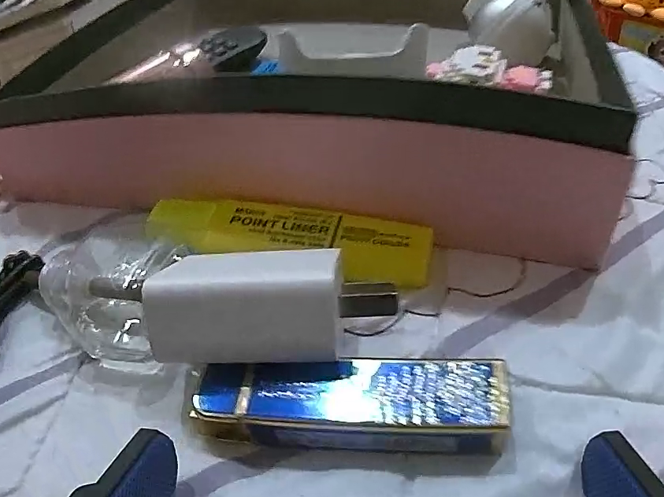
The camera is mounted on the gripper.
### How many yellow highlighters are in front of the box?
There is one yellow highlighter in front of the box.

### How wide is the blue tin near (350, 399), for grasping purposes?
2.2 cm

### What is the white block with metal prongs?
It is a plug-in power adapter.

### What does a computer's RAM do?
It temporarily holds the data and programs the computer is currently using.

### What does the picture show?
A white plug adapter, a yellow highlighter and a shiny blue and gold case lie on a patterned white cloth in front of a pink box with a dark rim that holds assorted items.

